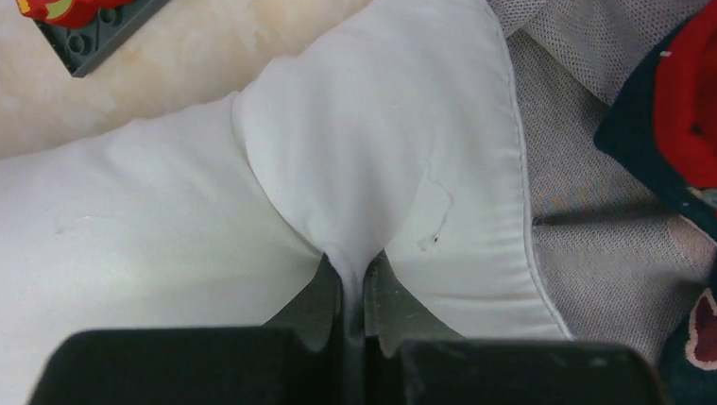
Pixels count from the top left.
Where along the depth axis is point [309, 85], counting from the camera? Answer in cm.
17
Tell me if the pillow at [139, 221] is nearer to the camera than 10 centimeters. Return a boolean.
False
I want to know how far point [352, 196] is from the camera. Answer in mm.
150
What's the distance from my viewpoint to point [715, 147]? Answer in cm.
17
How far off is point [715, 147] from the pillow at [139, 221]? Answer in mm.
256
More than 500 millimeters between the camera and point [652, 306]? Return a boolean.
False
